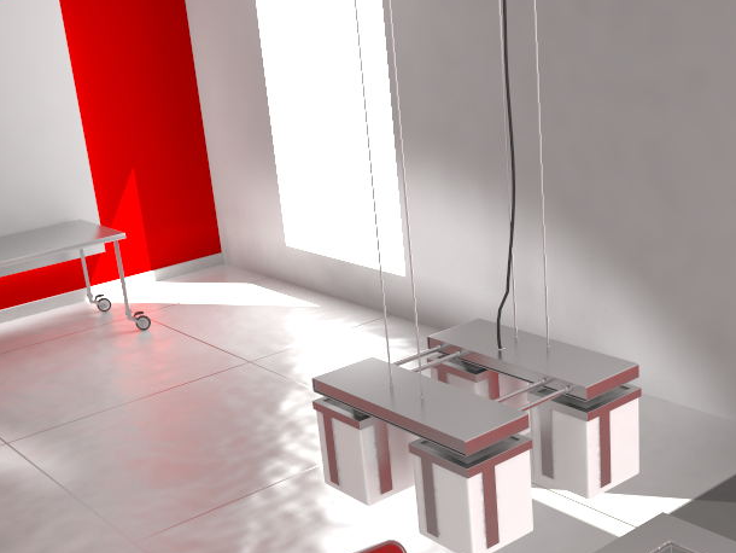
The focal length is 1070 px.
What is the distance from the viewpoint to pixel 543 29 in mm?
5495

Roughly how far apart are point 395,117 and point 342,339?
142cm

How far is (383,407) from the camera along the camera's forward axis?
4.22 ft

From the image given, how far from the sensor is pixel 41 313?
7.97 m

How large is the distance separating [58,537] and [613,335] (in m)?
2.92

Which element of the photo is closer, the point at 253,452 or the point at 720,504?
the point at 720,504

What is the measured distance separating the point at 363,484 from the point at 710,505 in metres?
3.37

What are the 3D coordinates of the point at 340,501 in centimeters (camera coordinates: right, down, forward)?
(-12, 100, 470)

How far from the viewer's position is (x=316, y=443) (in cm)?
531

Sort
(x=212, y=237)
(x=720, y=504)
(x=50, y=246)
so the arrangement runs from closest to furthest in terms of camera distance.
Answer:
(x=720, y=504) < (x=50, y=246) < (x=212, y=237)

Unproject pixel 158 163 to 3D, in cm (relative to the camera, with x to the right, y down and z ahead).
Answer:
(-160, -86, 839)

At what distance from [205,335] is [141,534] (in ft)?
8.64

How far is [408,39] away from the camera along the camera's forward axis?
6.35 m

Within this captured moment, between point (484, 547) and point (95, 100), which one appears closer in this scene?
point (484, 547)

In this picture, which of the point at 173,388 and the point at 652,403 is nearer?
the point at 652,403

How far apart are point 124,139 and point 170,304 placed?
4.35 ft

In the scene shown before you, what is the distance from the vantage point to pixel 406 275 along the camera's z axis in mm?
6930

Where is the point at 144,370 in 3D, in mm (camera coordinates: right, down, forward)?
(-1364, 574, 6586)

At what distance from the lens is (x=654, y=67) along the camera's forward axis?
5.00m

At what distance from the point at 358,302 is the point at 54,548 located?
10.8 feet

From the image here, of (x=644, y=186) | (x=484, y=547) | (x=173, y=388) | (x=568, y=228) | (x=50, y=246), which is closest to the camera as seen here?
(x=484, y=547)

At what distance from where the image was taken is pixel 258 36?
7.63 meters

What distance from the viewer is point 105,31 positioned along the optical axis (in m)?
7.98
